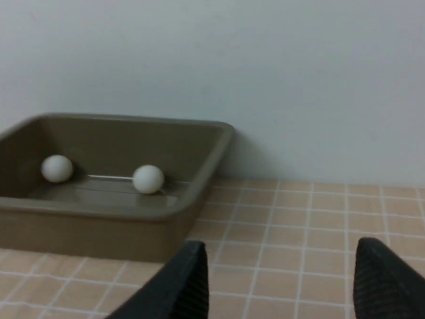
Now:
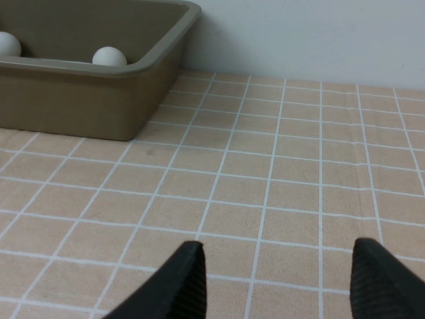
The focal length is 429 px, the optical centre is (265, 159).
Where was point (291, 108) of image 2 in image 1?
[318, 216]
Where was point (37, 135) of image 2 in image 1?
[85, 260]
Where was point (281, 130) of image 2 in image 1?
[308, 242]
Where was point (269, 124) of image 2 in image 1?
[297, 236]
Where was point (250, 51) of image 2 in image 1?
[277, 158]
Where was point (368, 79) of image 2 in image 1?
[392, 180]
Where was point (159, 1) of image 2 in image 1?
[194, 122]
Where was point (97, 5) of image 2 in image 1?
[139, 128]
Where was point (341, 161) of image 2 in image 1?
hidden
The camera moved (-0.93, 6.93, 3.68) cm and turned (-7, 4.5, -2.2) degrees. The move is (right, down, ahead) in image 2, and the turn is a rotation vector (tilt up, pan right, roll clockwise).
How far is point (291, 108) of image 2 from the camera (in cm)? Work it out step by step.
Same point in image 1: (318, 216)
Lens distortion: small
Without the rotation = (318, 216) rotated by (7, -4.5, 2.2) degrees = (283, 164)
Parallax in y = 164 − 108 = 56 px
Pixels from centre = 164 − 159 = 5 px
Depth = (focal length × move down − pixels from centre × move ahead) / parallax = (429 × 6.93 − 5 × 3.68) / 56 = (2972.97 − 18.4) / 56 = 2954.57 / 56 = 52.8 cm
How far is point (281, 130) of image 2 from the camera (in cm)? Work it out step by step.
Same point in image 1: (308, 242)
Lens distortion: small
Without the rotation = (308, 242) rotated by (7, -4.5, 2.2) degrees = (272, 189)
Parallax in y = 189 − 130 = 59 px
Pixels from centre = 189 − 159 = 30 px
Depth = (focal length × move down − pixels from centre × move ahead) / parallax = (429 × 6.93 − 30 × 3.68) / 59 = (2972.97 − 110.4) / 59 = 2862.57 / 59 = 48.5 cm
